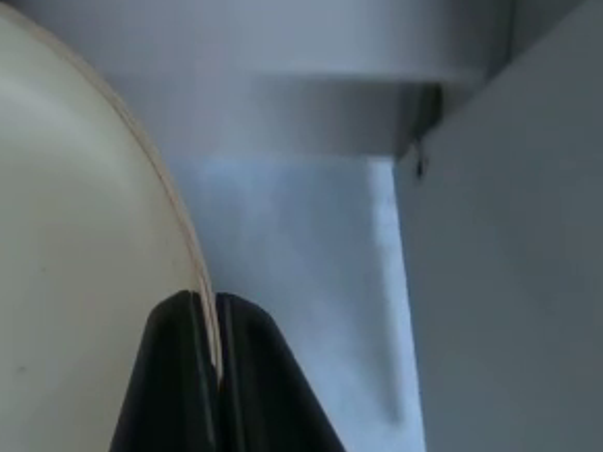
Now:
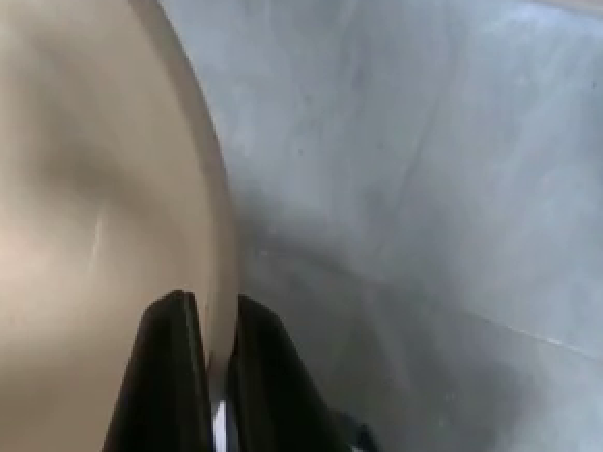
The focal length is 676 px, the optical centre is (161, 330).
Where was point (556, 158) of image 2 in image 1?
[259, 231]
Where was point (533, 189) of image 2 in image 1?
[253, 254]
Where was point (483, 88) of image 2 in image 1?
[199, 199]
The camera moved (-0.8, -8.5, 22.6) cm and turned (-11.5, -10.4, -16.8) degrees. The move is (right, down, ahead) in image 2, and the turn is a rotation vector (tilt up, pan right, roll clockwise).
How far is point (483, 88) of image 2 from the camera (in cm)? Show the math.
In image 1: (199, 199)
Lens distortion: small
With the camera's turn undone = (199, 199) rotated by (11.5, 10.4, 16.8) degrees = (391, 83)
Parallax in x = 391 - 483 = -92 px
Pixels from centre = 391 - 161 = 230 px
Depth = (focal length * move right - pixels from centre * move ahead) / parallax = (676 * (-0.8) - 230 * 22.6) / (-92) = (-540.8 - 5198) / (-92) = -5738.8 / (-92) = 62.4 cm
